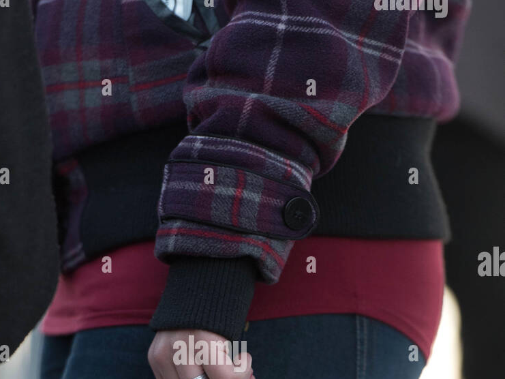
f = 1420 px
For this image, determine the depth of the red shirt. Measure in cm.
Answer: 101 cm
